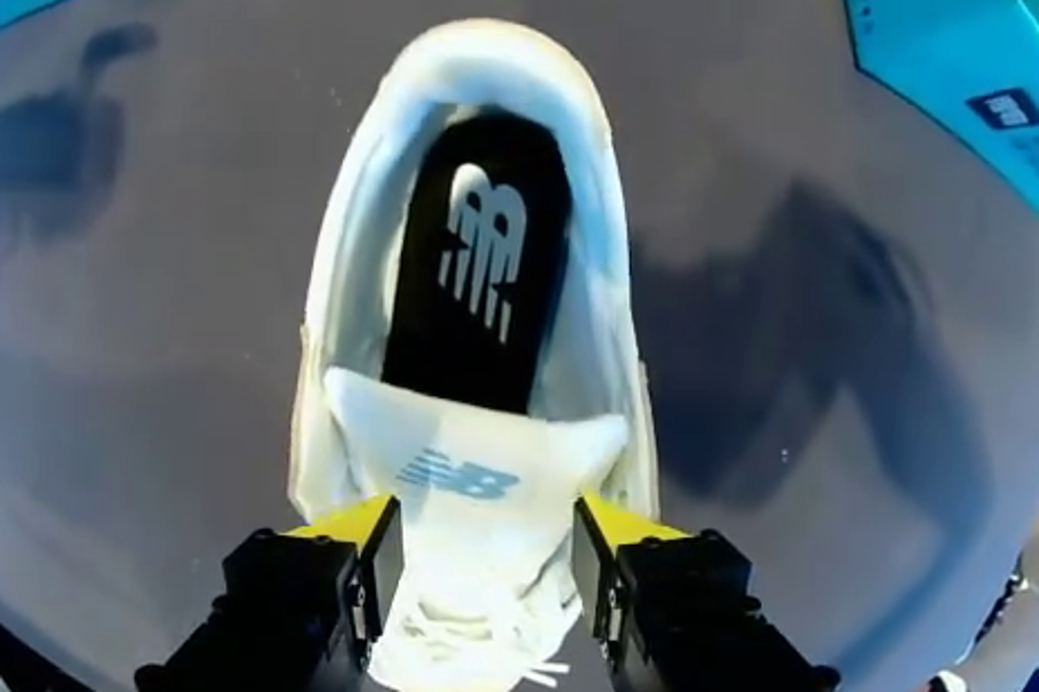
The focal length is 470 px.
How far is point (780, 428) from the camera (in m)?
0.223
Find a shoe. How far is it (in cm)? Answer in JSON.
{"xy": [473, 379], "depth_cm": 16.5}
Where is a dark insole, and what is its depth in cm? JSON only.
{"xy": [489, 211], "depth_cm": 15.8}
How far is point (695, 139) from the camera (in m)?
0.201
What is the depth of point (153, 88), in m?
0.185
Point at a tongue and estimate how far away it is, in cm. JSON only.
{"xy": [509, 457], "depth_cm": 10.9}
